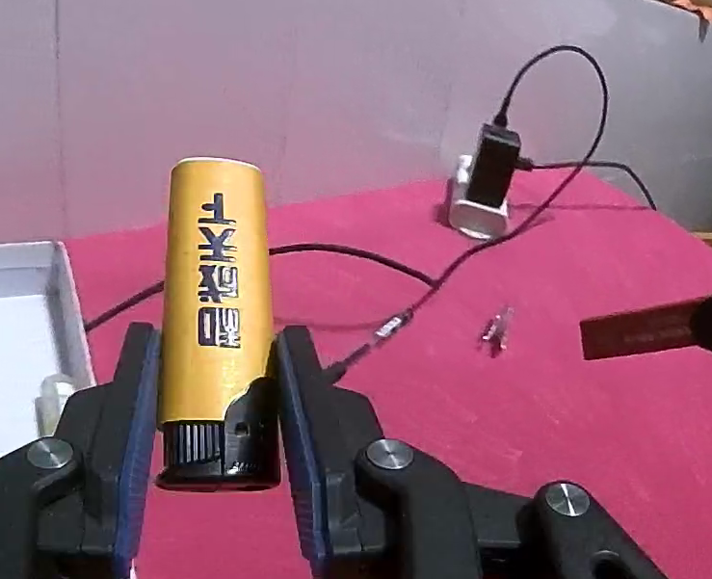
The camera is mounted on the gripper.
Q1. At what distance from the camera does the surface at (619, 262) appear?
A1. 57.5 cm

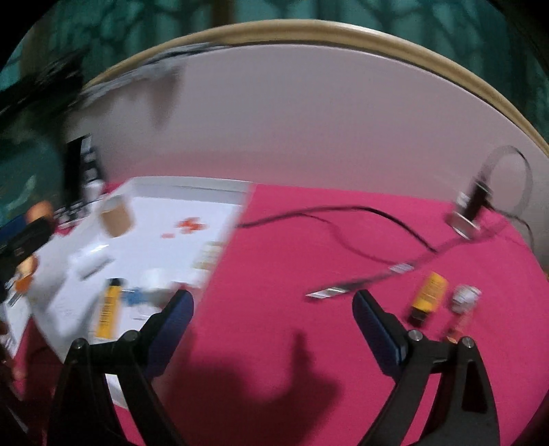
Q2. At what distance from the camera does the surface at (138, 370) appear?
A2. 4.8 cm

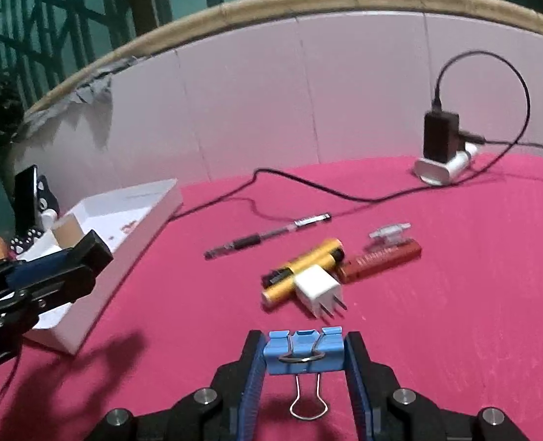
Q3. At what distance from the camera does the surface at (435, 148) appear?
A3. 35.3 cm

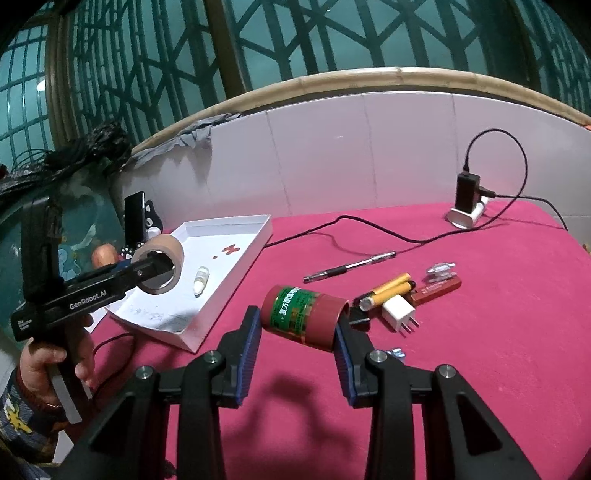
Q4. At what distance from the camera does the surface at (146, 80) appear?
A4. 61.5 cm

